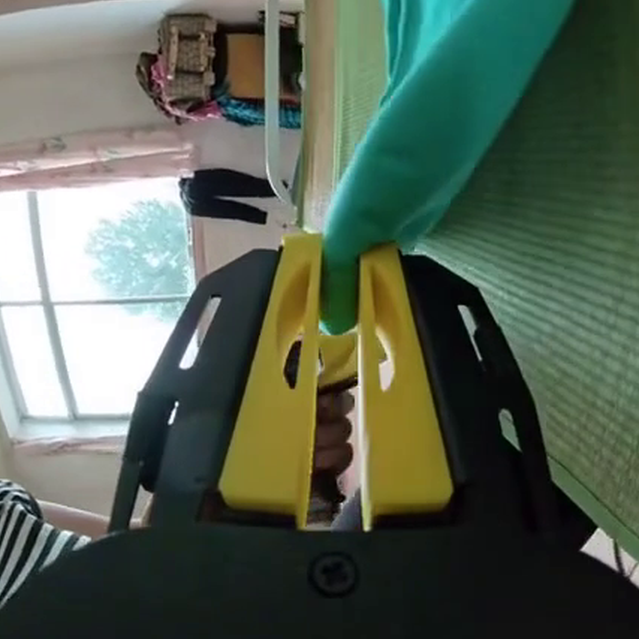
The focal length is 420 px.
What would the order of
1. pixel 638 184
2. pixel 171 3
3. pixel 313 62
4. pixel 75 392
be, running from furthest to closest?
1. pixel 75 392
2. pixel 171 3
3. pixel 313 62
4. pixel 638 184

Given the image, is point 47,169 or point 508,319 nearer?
point 508,319

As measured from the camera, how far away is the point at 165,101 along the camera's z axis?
7.574ft

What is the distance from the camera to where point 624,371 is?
0.624 feet

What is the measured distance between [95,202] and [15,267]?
1.178 meters

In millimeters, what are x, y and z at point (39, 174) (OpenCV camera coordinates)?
(-2430, -1156, 3006)

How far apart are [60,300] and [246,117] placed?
2.632 meters

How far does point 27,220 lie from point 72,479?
9.814ft

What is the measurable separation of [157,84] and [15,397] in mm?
3979

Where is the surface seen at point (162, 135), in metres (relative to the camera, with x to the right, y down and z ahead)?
(-1.266, -1.421, 2.983)

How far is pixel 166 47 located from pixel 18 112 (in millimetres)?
1714

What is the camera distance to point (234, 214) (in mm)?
3346

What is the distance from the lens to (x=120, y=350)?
4101 mm

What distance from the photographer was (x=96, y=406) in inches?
173.88

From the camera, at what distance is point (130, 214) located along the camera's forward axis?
344.8 cm

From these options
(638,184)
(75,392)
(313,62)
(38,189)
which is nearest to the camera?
(638,184)

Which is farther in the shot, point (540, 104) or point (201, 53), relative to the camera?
point (201, 53)

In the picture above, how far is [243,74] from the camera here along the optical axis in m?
2.357

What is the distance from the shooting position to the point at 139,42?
97.76 inches

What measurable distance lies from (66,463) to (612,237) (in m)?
5.387

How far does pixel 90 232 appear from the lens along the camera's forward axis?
3.484 metres

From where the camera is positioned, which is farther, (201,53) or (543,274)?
(201,53)

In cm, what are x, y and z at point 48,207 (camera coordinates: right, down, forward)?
(-251.6, -94.8, 332.2)
